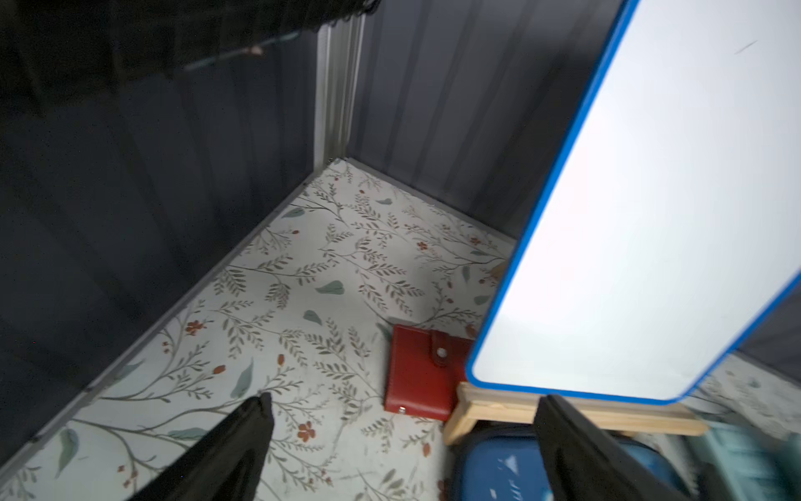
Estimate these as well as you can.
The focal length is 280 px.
Query: Would a 10 inches advance of the TCP along its approach vector fall short of the red wallet? Return JSON.
Result: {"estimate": false}
Query: gripper to the red wallet: go left or go right? Return JSON.
Result: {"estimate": "right"}
